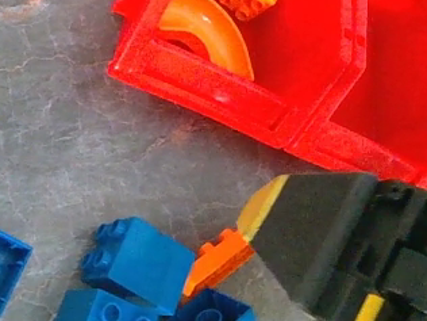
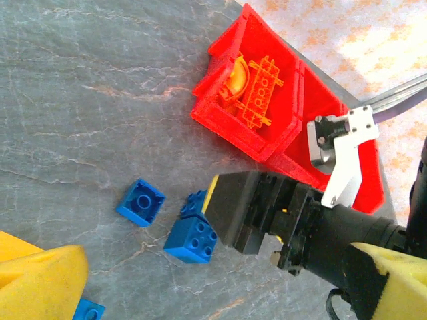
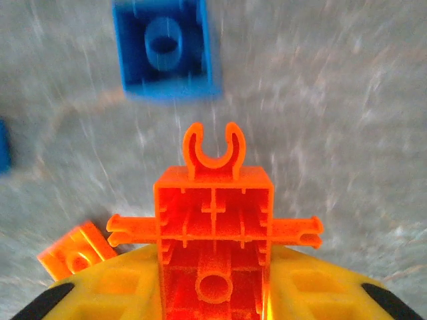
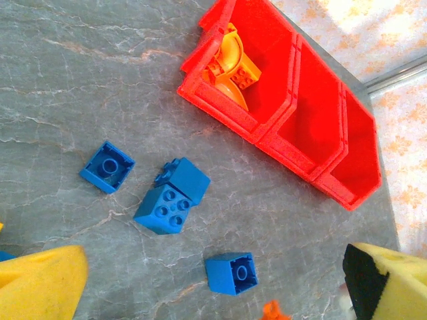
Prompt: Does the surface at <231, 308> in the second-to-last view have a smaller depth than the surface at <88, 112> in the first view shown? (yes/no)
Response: yes

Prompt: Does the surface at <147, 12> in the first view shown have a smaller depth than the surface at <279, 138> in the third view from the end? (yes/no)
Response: yes

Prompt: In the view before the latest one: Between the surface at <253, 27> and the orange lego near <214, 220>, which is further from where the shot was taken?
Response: surface at <253, 27>

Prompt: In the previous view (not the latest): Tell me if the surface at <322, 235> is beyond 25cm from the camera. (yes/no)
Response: no

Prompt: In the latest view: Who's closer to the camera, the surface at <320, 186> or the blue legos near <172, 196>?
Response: blue legos near <172, 196>

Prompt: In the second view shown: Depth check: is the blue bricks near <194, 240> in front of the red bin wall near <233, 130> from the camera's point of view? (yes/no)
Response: yes

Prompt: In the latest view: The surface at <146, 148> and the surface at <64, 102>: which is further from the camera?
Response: surface at <146, 148>

